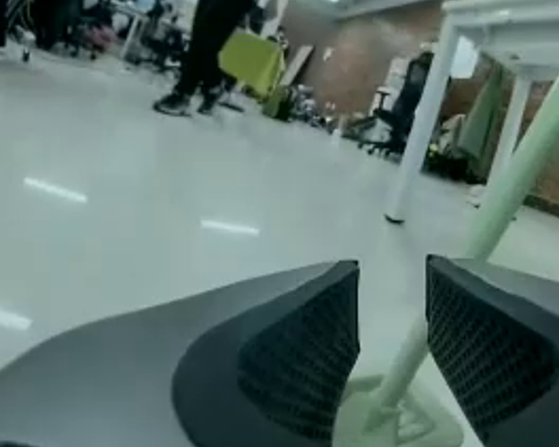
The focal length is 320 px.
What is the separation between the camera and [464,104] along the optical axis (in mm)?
2679

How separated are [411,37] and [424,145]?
395.1cm

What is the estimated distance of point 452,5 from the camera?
731mm

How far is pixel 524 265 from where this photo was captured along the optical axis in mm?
831

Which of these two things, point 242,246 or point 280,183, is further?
point 280,183

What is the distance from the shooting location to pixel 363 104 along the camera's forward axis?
4728mm

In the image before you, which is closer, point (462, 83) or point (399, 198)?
point (399, 198)

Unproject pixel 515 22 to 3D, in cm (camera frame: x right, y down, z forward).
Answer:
(60.6, -49.9, 56.8)

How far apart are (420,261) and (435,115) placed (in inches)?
18.51

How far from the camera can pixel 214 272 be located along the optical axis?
0.53 m

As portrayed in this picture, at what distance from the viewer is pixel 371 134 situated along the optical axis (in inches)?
148.27

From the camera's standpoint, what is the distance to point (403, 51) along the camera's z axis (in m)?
3.93

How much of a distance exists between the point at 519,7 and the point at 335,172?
3.694 feet

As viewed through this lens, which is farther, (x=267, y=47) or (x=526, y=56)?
(x=267, y=47)

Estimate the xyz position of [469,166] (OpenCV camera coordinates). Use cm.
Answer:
(183.4, -47.2, 278.2)

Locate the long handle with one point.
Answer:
(543, 130)

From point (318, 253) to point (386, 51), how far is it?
15.486 feet

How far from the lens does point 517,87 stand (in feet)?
3.23
